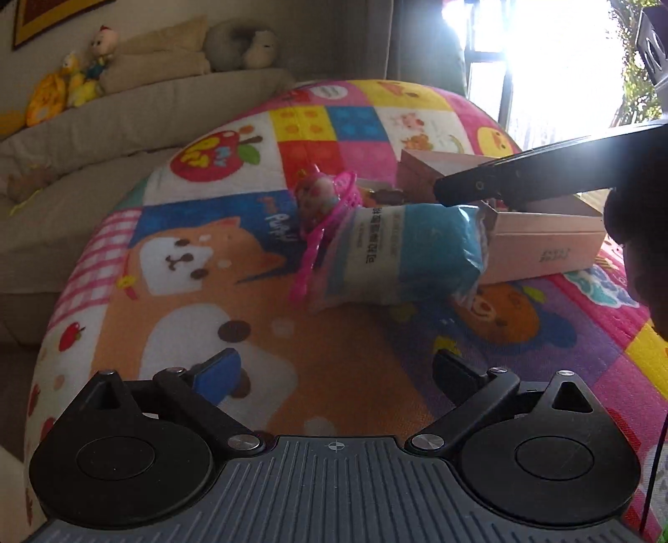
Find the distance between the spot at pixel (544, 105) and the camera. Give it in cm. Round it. About 186 cm.
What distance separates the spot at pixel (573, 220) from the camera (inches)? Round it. About 9 in from the camera.
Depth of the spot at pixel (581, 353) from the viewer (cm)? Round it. 19 cm, roughly.
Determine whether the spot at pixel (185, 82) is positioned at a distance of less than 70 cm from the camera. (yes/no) No
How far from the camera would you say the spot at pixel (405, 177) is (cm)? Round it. The camera is 35 cm from the spot at pixel (405, 177).
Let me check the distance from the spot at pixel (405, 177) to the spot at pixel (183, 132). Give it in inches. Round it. Best guess: 40 in.
